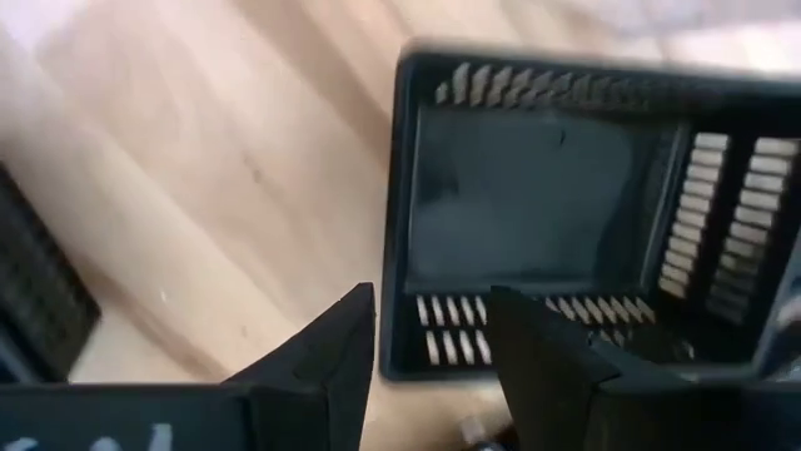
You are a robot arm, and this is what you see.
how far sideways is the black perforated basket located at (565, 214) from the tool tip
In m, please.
From here, 0.074 meters right.
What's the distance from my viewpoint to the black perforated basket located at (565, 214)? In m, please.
It's about 0.205 meters away.
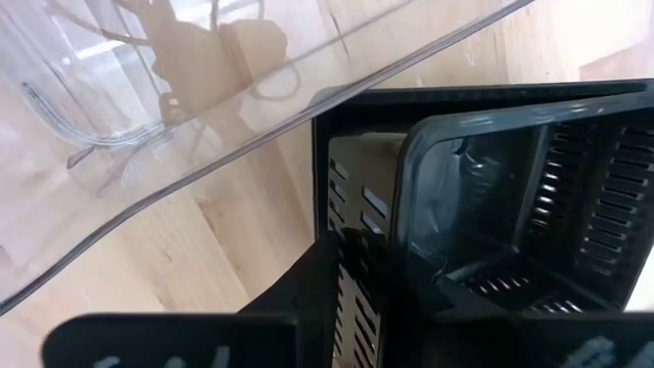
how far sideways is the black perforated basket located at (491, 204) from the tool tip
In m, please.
From here, 0.094 meters right.
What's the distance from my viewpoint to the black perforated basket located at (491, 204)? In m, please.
It's about 0.208 meters away.
